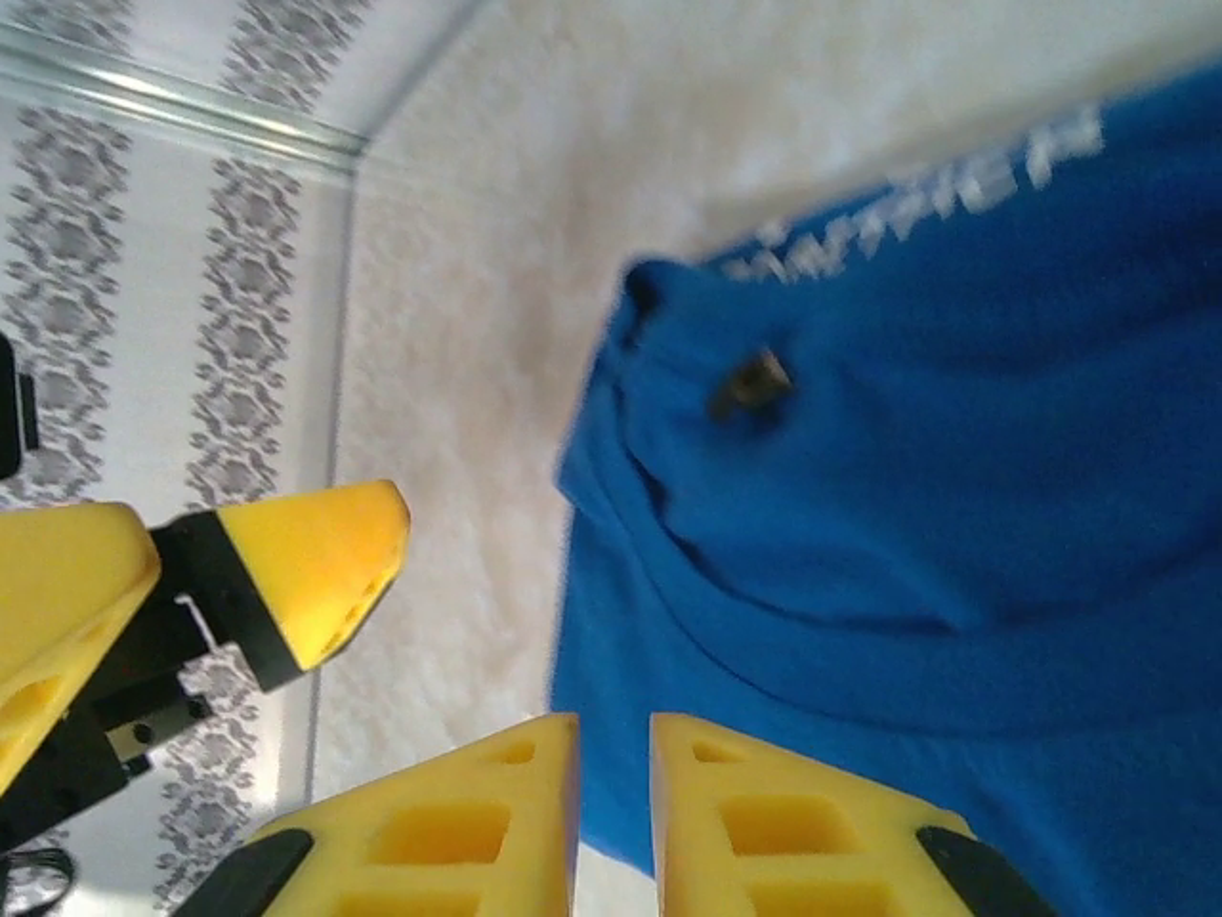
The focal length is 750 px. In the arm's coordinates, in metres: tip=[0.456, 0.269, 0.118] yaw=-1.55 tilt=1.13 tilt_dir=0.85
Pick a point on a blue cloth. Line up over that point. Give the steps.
Blue cloth: pixel (930, 574)
Spot straight below the gripper: (1044, 698)
Gap right in the picture ≈ 0.012 m, after correcting for the viewing angle (in raw pixels, the point is left of the landing spot)
Gap up in the picture ≈ 0.023 m
Picture right, in the arm's axes = (cos(yaw), sin(yaw)) = (cos(-1.55), sin(-1.55)) = (0.021, -1.000)
Picture up, in the arm's axes = (-sin(yaw), cos(yaw)) = (1.000, 0.021)
Move = gap right × picture right + gap up × picture up = 0.012 × (0.021, -1.000) + 0.023 × (1.000, 0.021) = (0.023, -0.012) m
New position = tip + move = (0.456, 0.269) + (0.023, -0.012) = (0.479, 0.257) m
Length of the move = √(0.023² + (-0.012)²) = 0.026 m
Already lined up (within 0.02 m)? 0.026 ≥ 0.02, so no
